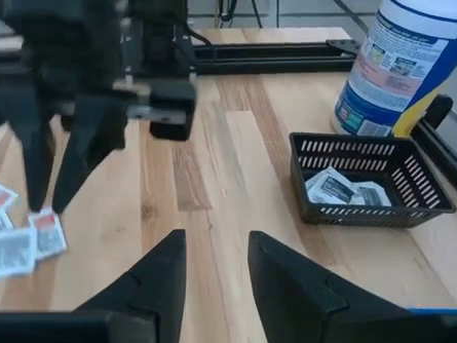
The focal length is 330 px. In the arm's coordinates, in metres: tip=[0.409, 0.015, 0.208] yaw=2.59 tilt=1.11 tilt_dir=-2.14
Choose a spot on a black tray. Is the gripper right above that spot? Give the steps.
Black tray: at (381, 159)
Where the gripper would land: below the image
Gap right in the image: about 0.243 m
Gap up in the image: about 0.253 m
Image right, in the arm's axes = (cos(yaw), sin(yaw)) = (cos(2.59), sin(2.59)) = (-0.852, 0.524)
Image up, in the arm's axes = (-sin(yaw), cos(yaw)) = (-0.524, -0.852)
Move = gap right * image right + gap up * image up = 0.243 * (-0.852, 0.524) + 0.253 * (-0.524, -0.852) = (-0.340, -0.088) m
New position = tip + move = (0.409, 0.015) + (-0.340, -0.088) = (0.069, -0.073) m
Length of the move = sqrt((-0.340)^2 + (-0.088)^2) = 0.351 m
Lined up (within 0.02 m)? 0.351 >= 0.02, so no
